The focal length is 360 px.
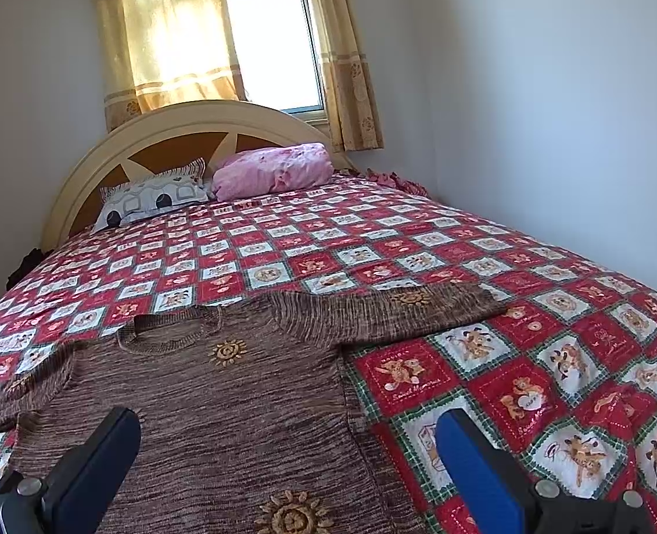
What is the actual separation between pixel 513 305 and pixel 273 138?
66.56 inches

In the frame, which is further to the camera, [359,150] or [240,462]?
[359,150]

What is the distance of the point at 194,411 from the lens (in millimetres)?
343

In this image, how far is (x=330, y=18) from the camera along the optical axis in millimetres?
1704

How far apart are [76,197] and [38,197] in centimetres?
29.3

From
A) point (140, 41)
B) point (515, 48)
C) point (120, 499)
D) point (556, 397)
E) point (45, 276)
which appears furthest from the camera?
point (140, 41)

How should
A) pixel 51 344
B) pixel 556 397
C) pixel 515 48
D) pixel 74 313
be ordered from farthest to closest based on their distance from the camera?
1. pixel 515 48
2. pixel 74 313
3. pixel 51 344
4. pixel 556 397

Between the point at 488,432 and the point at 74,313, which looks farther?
the point at 74,313

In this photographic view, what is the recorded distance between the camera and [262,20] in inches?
68.68

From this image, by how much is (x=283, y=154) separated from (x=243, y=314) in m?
1.263

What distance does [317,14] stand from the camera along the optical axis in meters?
1.691

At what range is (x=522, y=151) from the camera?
4.992ft

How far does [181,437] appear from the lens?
30.8 cm

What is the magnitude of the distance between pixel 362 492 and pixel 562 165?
5.323 feet

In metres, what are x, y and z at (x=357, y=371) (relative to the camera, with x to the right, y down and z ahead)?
(0.034, 0.115, 0.386)

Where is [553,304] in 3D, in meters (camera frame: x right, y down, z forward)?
(0.340, 0.045, 0.454)

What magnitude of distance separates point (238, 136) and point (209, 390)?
5.624ft

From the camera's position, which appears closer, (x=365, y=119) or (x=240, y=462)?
(x=240, y=462)

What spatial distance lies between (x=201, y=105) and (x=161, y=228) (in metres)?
0.855

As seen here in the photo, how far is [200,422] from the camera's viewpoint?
0.326 metres

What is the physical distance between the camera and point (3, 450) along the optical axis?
0.266 m

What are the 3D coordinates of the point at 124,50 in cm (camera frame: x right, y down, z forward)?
(-106.3, -124.4, 146.0)

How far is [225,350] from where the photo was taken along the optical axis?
1.481 ft
